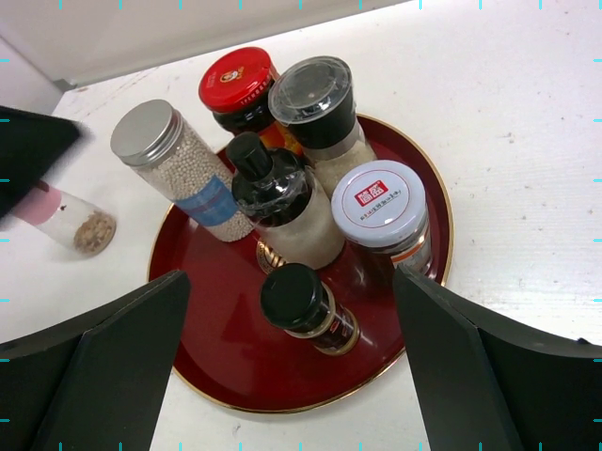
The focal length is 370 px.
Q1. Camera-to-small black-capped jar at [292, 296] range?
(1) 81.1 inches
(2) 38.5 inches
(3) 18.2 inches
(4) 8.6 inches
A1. 4

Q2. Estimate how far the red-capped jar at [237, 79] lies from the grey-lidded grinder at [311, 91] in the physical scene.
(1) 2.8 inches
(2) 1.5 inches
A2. 1

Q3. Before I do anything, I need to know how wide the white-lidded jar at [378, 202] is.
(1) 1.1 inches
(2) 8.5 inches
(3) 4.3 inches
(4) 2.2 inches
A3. 4

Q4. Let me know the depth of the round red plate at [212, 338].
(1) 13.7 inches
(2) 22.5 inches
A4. 1

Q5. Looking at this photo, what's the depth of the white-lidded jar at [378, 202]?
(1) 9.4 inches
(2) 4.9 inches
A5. 1

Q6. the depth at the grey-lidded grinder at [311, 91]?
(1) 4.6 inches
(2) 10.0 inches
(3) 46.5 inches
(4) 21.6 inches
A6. 2

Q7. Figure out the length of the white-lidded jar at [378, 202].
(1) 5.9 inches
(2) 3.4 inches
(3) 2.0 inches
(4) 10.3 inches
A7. 2

